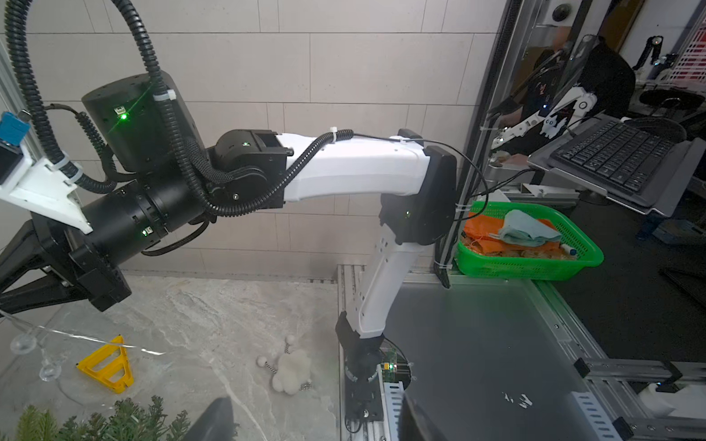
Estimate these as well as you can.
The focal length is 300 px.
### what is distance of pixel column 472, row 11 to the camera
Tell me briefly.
It's 59.4 centimetres away.

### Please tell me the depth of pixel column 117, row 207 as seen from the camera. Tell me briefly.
Looks like 23.1 centimetres.

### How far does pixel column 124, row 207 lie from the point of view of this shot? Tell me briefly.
Roughly 23.4 centimetres.

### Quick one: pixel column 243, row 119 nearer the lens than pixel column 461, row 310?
Yes.

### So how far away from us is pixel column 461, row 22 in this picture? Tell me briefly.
Pixel column 461, row 22 sits about 60.1 centimetres away.

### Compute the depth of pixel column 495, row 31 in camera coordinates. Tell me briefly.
I'd say 61.7 centimetres.

